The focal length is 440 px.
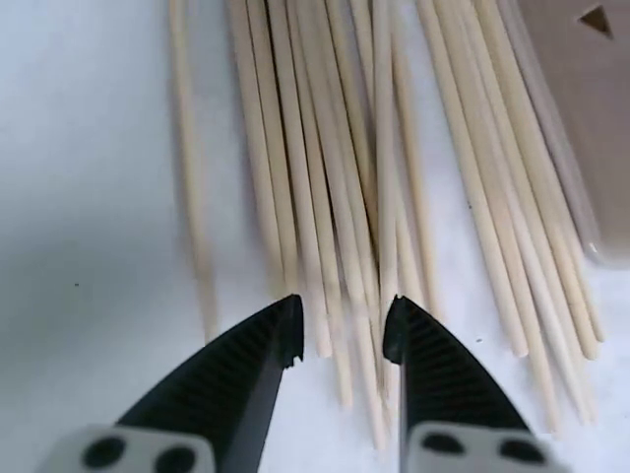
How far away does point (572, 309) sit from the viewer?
0.540ft

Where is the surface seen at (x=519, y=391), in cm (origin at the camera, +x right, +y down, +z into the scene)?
(7.2, 5.7, 16.5)

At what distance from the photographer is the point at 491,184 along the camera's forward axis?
15.9cm

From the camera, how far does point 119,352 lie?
14.3cm

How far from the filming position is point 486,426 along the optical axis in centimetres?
8.2

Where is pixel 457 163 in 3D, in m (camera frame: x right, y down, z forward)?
(0.047, -0.026, 0.158)

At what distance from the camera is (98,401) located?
0.467 ft

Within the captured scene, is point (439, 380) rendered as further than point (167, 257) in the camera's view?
No

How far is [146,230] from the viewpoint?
5.63 inches

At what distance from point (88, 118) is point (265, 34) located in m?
0.06

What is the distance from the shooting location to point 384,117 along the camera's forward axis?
15.1cm

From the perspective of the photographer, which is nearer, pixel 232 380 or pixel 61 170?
pixel 232 380

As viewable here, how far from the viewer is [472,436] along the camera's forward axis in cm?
7.6

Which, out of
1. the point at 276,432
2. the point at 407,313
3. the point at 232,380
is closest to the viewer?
the point at 232,380

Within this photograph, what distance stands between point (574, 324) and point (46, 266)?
183mm

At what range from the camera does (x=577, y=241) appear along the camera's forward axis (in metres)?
0.16

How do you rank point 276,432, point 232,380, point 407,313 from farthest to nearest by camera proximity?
1. point 276,432
2. point 407,313
3. point 232,380

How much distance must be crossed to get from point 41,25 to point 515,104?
0.16 metres

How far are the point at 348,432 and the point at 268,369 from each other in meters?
0.07

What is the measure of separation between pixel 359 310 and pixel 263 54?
0.09m

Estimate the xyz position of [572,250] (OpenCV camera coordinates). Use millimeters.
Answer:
(91, 5, 164)

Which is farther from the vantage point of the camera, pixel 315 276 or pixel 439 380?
pixel 315 276

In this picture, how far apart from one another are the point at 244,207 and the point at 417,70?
76mm
